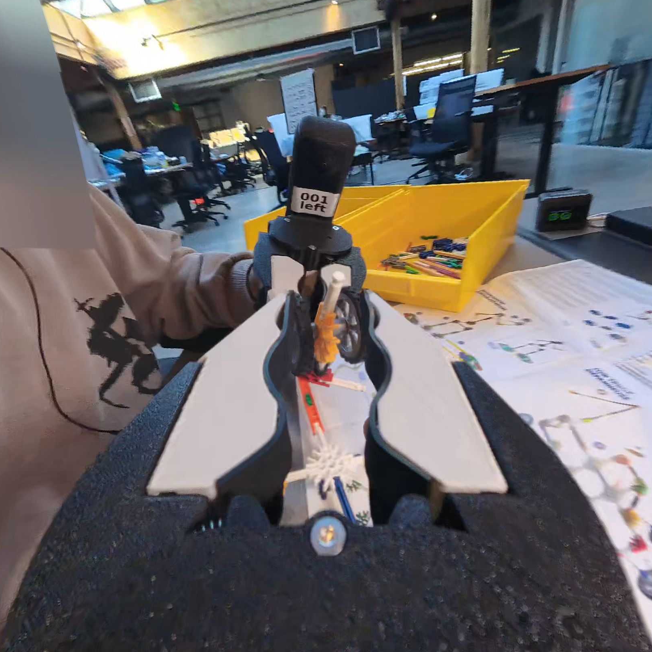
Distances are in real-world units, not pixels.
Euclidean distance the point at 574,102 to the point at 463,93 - 308.2 centimetres
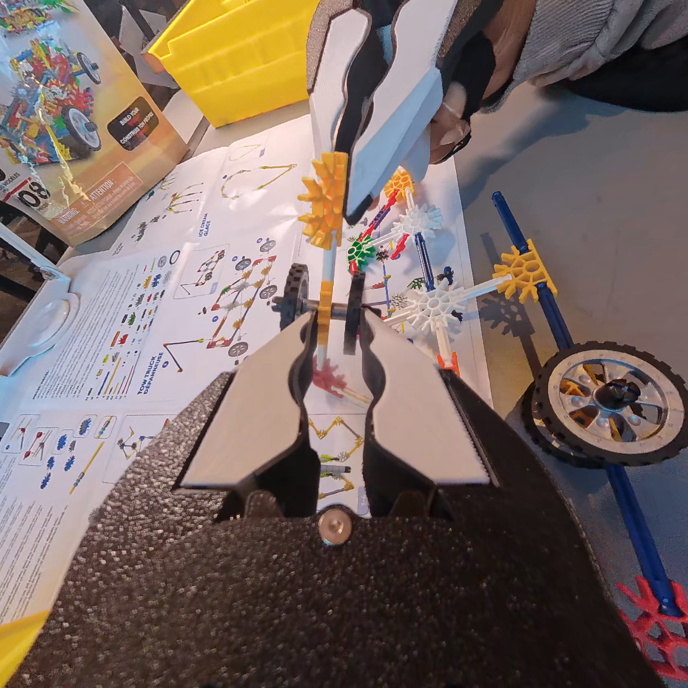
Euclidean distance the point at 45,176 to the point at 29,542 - 41.3 centimetres
